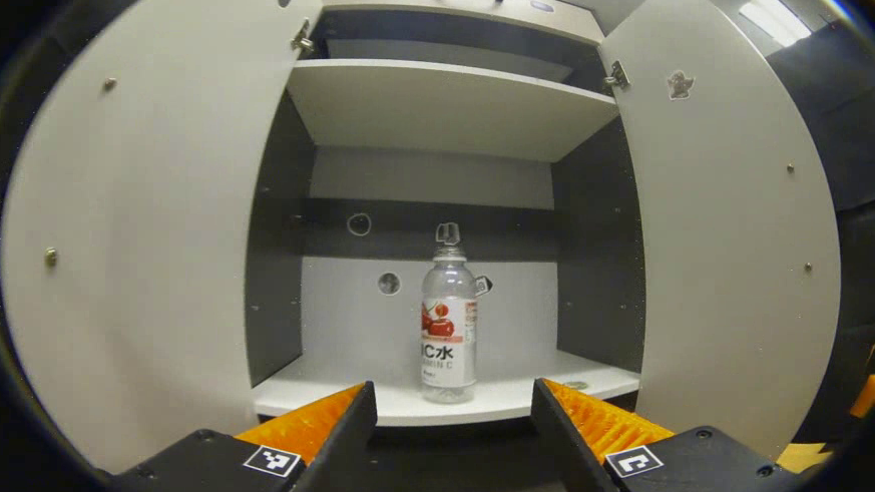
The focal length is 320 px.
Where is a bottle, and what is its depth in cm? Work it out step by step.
Position in the image: (451, 292)
Endpoints: (422, 311), (476, 315)
Apparent size = √((476 - 422)² + (315 - 311)²) = 54 px
Physical size ≈ 5.6 cm
Distance = focal length · physical size / apparent size = 320 · 5.6 / 54 = 33.2 cm
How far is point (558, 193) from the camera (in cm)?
61.6
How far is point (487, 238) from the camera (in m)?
0.593
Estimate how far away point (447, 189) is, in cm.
58.5
